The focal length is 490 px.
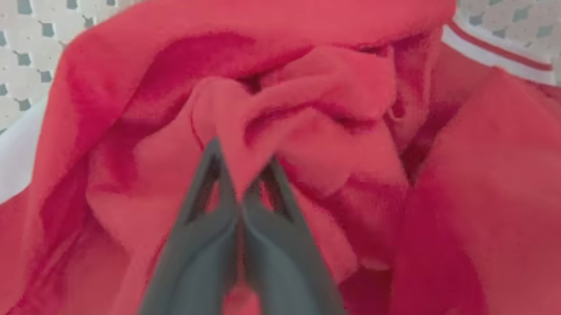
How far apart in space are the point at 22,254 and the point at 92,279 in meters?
0.023

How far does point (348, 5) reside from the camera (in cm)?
14.8

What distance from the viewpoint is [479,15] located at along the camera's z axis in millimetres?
209

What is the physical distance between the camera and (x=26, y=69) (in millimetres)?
148

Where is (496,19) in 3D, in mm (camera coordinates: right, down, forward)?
(93, -59, 206)

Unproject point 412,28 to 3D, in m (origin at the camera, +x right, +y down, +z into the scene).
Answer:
(0.043, -0.042, 0.156)

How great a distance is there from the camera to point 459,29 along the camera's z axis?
0.693 feet

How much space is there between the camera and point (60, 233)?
15.1cm

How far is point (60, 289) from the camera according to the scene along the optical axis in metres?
0.155

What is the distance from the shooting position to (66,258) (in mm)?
154

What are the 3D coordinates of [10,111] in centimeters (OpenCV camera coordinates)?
(-8.9, -1.4, 15.3)

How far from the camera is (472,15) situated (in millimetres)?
211

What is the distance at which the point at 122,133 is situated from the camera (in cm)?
14.3
